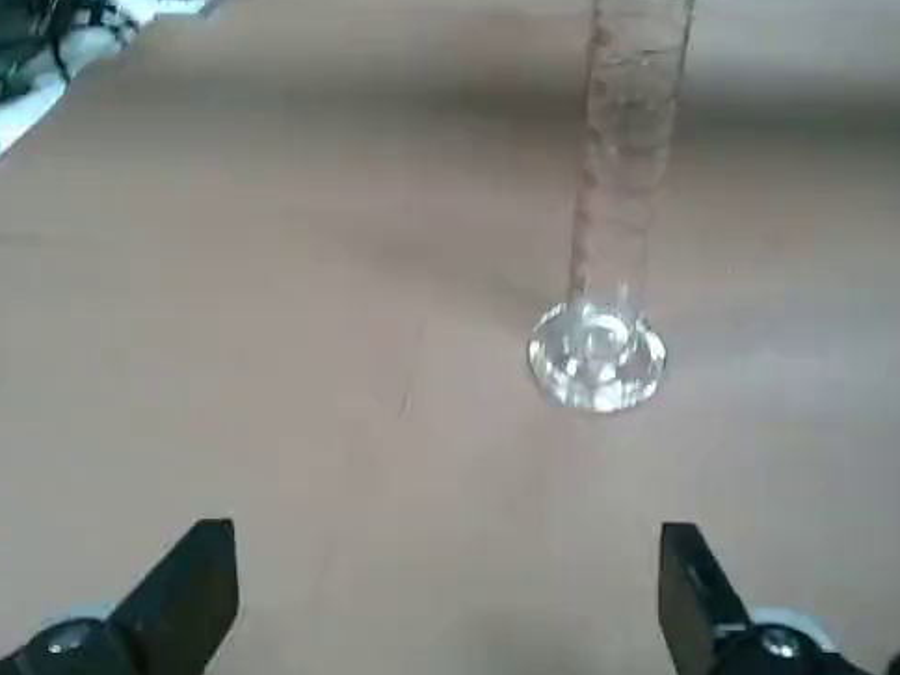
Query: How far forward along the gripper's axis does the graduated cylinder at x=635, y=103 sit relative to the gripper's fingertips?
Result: 0.085 m
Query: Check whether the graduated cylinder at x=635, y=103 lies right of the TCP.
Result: Yes
